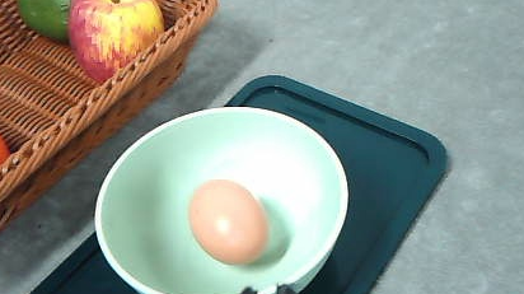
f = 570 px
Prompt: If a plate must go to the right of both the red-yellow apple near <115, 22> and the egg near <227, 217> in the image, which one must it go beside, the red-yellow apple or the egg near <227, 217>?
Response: the egg

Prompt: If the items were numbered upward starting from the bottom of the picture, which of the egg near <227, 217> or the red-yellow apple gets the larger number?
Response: the red-yellow apple

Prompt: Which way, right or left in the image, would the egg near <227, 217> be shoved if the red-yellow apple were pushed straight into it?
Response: right

